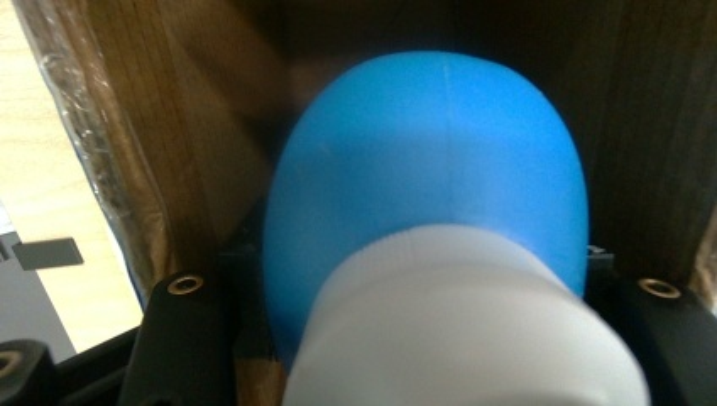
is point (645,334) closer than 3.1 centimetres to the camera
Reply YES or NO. NO
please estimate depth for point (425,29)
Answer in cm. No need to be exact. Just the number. 20
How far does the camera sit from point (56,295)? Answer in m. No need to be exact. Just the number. 0.28
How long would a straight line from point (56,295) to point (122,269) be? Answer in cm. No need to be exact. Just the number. 6
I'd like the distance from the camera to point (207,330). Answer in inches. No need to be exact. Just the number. 3
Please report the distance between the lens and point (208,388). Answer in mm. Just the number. 62
